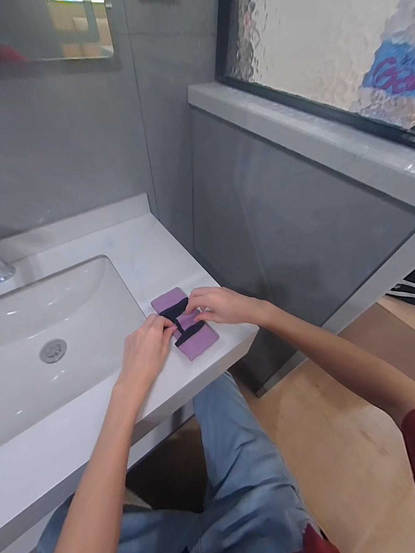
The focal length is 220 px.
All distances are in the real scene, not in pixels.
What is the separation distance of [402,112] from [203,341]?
1.639 ft

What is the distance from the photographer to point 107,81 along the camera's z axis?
425 millimetres

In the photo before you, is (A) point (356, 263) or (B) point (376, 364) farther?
(A) point (356, 263)

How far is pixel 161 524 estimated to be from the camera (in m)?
0.47

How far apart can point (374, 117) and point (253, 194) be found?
0.24 meters

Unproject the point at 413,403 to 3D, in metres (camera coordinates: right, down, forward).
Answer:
(0.269, 0.167, 0.284)

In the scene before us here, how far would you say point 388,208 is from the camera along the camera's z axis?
1.065ft

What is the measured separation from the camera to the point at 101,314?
0.61m

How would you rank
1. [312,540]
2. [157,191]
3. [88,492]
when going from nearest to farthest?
1. [88,492]
2. [312,540]
3. [157,191]

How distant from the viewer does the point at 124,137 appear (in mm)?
504

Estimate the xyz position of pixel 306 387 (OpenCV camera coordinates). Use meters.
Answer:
(0.514, 0.572, 1.125)

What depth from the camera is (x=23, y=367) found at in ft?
1.70

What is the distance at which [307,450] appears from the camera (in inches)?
39.58

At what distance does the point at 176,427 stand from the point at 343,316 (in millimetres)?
617

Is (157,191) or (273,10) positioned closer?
(273,10)

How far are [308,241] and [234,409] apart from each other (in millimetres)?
477

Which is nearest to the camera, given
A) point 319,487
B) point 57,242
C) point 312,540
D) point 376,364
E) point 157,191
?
point 376,364

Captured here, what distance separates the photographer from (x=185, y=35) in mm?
459

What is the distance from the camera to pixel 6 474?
0.31 metres

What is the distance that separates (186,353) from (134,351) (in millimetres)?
94

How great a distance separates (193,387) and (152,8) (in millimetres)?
762

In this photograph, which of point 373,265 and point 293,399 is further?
point 293,399

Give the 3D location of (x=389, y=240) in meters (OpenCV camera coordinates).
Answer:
(0.284, -0.056, 0.338)
